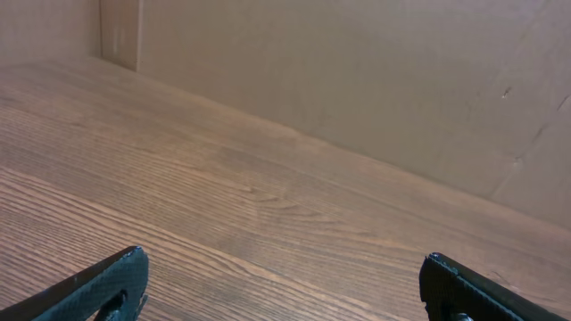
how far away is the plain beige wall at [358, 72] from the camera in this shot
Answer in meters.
The plain beige wall at [358, 72] sits about 0.554 meters away.

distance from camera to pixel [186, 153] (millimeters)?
430 millimeters or so.

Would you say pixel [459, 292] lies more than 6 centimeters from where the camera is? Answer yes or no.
yes

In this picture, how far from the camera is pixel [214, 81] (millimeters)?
About 612 millimeters from the camera.

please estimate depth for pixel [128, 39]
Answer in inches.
Estimated at 24.0 inches.

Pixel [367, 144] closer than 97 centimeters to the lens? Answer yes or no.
yes

